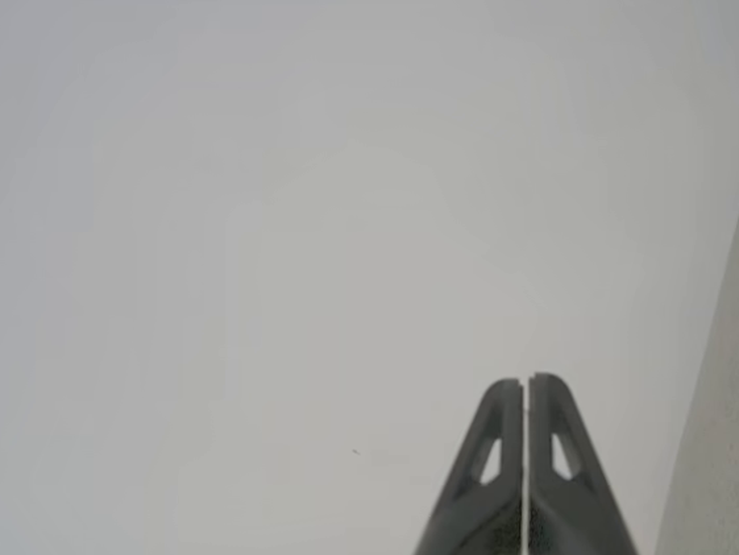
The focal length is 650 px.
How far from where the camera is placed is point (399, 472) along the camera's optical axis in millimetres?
648

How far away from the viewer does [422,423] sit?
624mm

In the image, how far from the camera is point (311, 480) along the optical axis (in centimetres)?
66.4

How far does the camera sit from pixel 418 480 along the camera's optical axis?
2.132 feet

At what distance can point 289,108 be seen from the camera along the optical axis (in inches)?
20.59

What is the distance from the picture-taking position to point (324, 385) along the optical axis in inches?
24.39

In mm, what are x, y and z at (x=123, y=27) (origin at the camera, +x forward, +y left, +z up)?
(516, 175, 182)

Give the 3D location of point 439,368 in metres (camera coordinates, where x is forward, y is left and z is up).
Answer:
(0.598, -0.065, -0.084)

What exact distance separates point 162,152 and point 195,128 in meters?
0.03

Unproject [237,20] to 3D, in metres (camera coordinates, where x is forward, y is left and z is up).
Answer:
(0.501, 0.093, 0.187)

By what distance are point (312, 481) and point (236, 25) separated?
1.380 ft

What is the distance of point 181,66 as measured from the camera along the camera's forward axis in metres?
0.52

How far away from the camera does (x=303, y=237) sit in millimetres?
564

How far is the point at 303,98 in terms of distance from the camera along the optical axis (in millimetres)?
518
